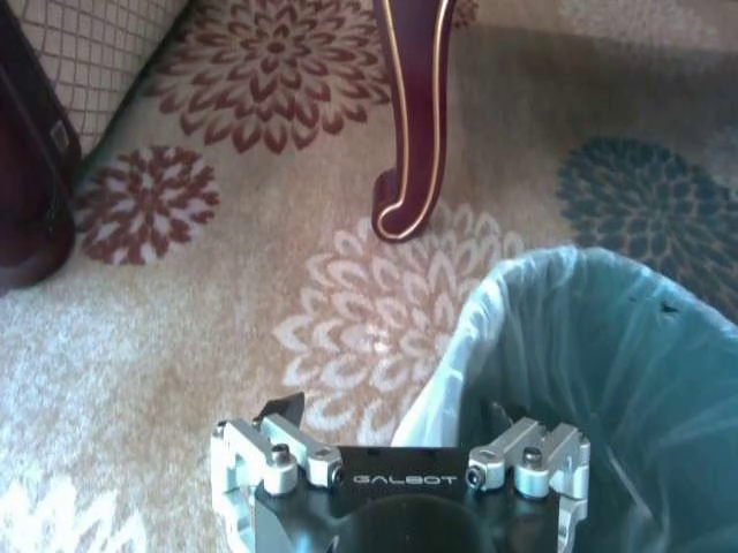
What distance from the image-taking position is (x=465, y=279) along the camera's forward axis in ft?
2.012

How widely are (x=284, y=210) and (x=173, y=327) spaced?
241mm

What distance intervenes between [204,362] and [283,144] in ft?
1.327

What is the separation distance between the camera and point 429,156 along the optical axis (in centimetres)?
56.4

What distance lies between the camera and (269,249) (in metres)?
0.634

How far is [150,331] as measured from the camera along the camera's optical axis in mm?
545

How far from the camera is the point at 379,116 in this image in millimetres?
826

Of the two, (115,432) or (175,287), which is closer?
(115,432)

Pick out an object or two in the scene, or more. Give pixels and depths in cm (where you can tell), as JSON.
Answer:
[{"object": "bin", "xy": [599, 347]}, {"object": "curved table leg", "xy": [409, 115], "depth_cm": 52.9}]

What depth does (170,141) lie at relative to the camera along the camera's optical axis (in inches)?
31.18

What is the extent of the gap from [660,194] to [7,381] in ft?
3.672

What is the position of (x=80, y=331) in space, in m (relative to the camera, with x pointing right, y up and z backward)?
(-0.426, -0.058, -0.541)

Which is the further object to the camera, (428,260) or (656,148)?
(656,148)

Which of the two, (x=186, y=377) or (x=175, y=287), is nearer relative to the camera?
(x=186, y=377)

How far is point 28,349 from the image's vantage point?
518 millimetres

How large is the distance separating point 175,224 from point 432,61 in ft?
1.581

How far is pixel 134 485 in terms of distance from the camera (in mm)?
439

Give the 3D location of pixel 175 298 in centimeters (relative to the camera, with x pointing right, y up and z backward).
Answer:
(-30.3, -2.3, -57.4)
